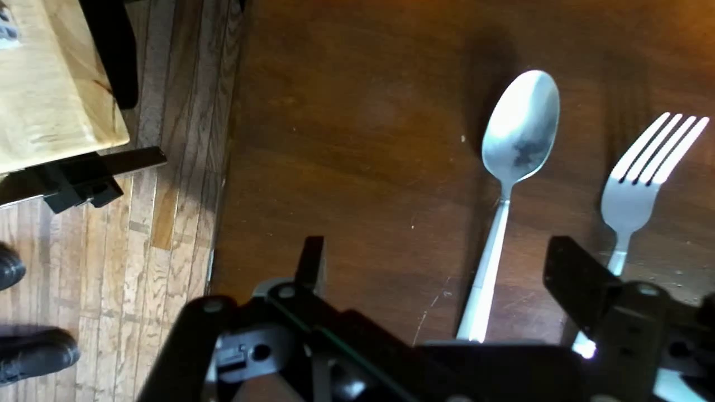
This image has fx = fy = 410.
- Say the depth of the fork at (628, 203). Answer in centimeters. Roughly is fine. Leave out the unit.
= 22
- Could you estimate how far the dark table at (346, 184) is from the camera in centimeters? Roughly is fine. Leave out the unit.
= 22
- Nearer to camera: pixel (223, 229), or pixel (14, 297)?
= pixel (223, 229)
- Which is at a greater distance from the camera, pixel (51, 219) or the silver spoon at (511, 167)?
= pixel (51, 219)
